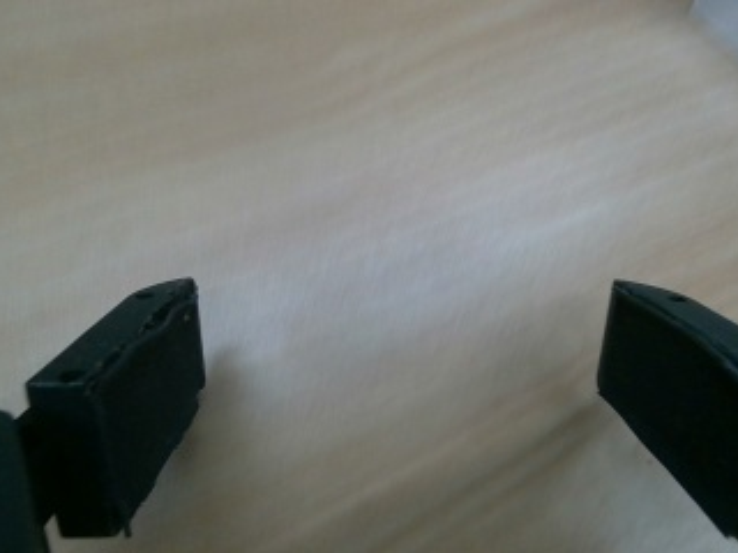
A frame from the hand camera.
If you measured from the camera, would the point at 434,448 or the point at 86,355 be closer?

the point at 86,355

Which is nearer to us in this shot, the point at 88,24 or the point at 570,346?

the point at 570,346

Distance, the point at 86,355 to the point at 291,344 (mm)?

~49 mm

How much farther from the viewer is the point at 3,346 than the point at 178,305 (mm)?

~23 mm

